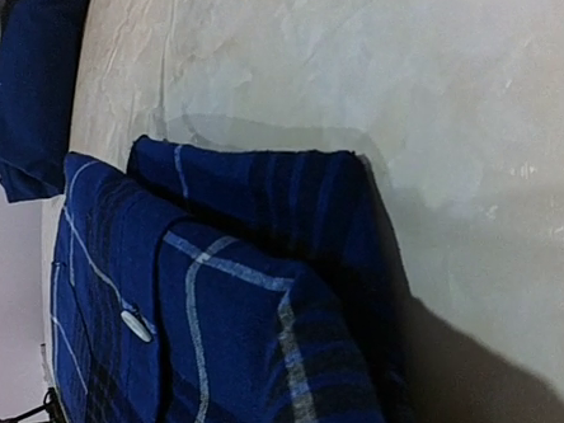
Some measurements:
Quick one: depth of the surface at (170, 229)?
11.8 centimetres
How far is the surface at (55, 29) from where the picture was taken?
39.7 centimetres
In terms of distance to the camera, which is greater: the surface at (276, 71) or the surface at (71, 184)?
The surface at (71, 184)
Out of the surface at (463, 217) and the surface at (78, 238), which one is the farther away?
The surface at (78, 238)
